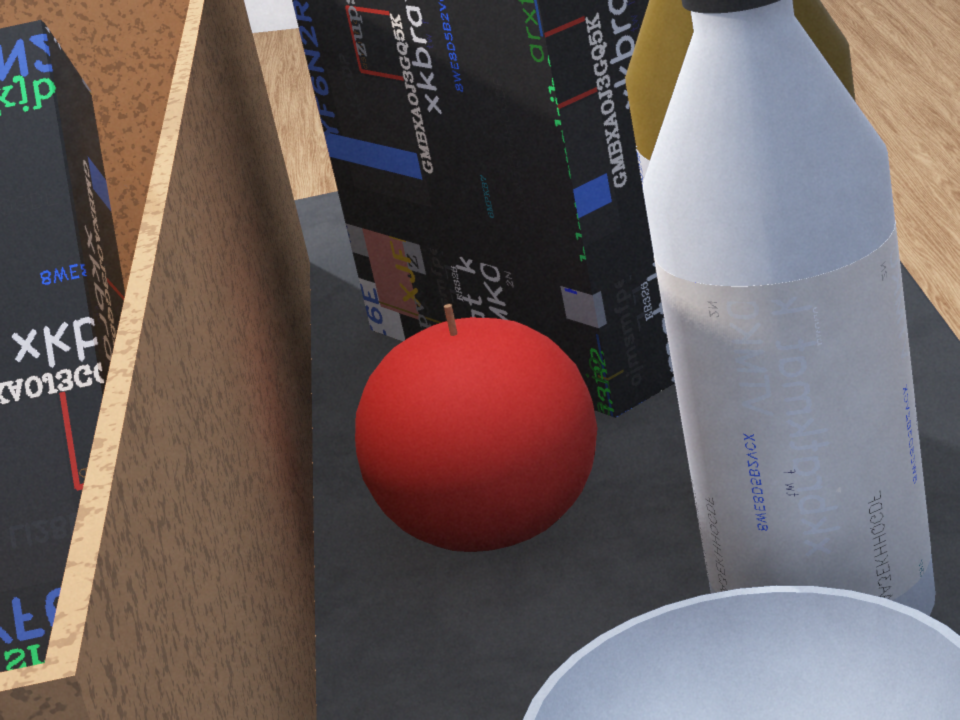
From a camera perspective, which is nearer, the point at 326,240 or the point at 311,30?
the point at 311,30

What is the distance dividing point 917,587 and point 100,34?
0.472 meters

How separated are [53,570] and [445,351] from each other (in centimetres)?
15.5

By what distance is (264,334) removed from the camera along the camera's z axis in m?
0.645

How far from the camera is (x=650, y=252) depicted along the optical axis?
27.22 inches

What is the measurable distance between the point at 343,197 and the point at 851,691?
1.177ft

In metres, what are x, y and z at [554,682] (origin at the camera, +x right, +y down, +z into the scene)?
(0.019, 0.084, 0.494)

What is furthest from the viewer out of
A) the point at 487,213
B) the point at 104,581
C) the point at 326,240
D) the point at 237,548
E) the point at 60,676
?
the point at 326,240

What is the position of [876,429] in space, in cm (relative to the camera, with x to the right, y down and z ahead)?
(10.7, 1.9, 51.3)

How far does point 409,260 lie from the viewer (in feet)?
2.514

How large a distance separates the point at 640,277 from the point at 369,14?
143mm

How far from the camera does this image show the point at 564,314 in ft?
2.285

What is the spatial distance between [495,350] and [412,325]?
186mm

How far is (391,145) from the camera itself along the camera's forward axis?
0.741 meters

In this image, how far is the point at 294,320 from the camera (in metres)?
0.764

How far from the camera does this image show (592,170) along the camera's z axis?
66.5 centimetres

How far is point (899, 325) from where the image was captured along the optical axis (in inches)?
20.20

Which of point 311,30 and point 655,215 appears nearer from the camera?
point 655,215

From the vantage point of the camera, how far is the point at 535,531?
24.16 inches

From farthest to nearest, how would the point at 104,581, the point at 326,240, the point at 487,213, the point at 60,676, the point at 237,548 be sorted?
1. the point at 326,240
2. the point at 487,213
3. the point at 237,548
4. the point at 104,581
5. the point at 60,676

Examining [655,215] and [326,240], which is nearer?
[655,215]

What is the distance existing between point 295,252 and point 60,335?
322mm

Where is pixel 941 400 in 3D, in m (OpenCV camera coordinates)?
(0.161, 0.014, 0.665)
